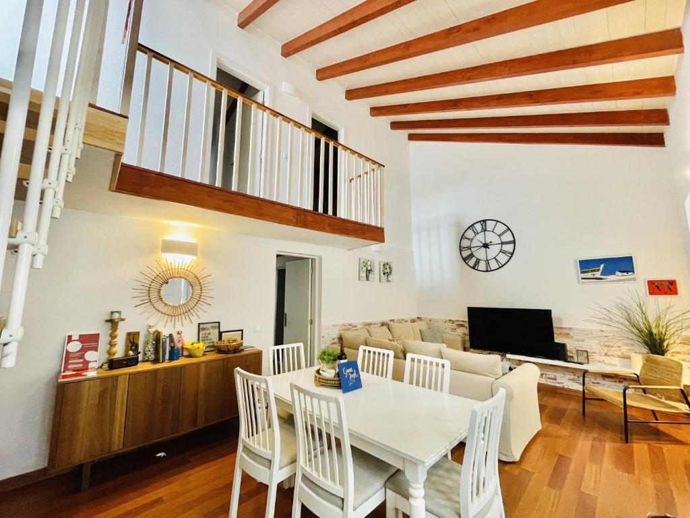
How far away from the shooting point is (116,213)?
3.03 meters

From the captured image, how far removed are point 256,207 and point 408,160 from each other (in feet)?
16.8

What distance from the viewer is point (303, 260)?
521 centimetres

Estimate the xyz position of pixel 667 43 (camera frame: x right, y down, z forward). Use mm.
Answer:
(2817, -1881, 2613)

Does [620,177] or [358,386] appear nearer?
[358,386]

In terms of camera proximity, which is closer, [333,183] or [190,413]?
[190,413]

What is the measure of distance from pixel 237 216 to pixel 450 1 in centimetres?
328

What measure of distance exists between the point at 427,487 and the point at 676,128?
430cm

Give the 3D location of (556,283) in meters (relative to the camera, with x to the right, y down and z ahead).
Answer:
(3.52, 0.41, 4.97)

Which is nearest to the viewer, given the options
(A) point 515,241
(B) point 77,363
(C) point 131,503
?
(C) point 131,503

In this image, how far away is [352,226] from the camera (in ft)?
14.0

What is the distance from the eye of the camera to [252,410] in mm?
2035

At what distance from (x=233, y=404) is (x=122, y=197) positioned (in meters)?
2.33

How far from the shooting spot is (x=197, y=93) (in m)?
3.79

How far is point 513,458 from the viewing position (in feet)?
9.00

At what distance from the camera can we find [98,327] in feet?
9.50

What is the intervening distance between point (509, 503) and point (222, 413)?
2716 mm

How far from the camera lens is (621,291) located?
14.4 feet

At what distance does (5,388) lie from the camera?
2.46 m

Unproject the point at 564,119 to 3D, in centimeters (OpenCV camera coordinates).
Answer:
(305, -193, 416)

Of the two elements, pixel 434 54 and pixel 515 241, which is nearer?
pixel 434 54

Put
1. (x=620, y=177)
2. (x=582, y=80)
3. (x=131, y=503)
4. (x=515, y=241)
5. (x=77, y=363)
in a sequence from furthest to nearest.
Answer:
(x=515, y=241), (x=620, y=177), (x=582, y=80), (x=77, y=363), (x=131, y=503)

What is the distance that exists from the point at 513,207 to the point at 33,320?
6.67 m
